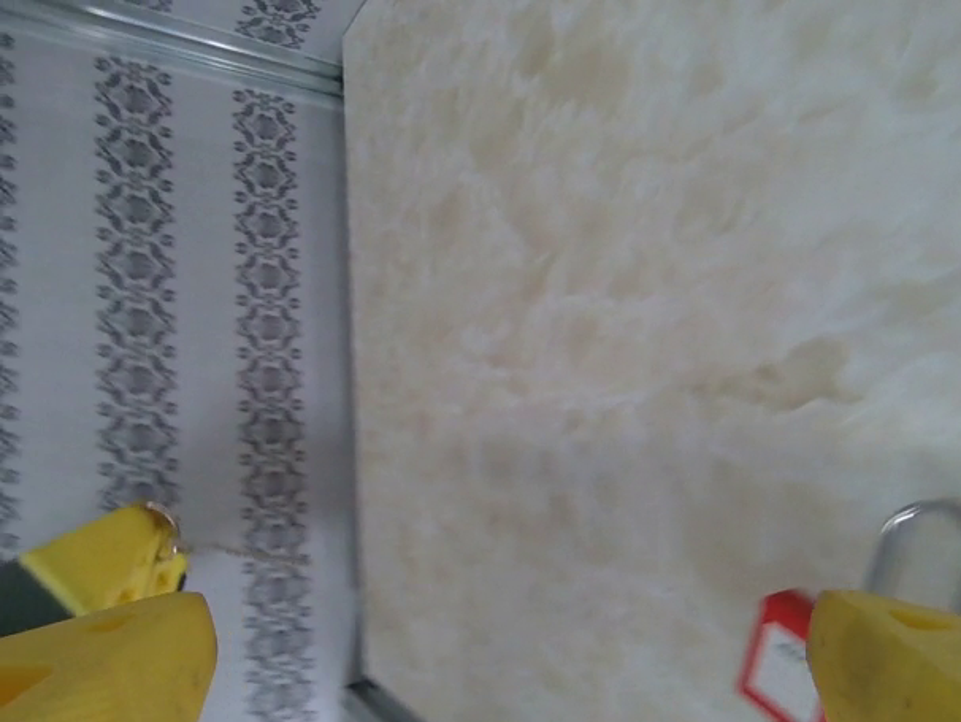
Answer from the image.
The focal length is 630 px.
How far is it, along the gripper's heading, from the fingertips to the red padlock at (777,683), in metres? Approx. 0.098 metres.
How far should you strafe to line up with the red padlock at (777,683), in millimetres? Right: 105 millimetres.
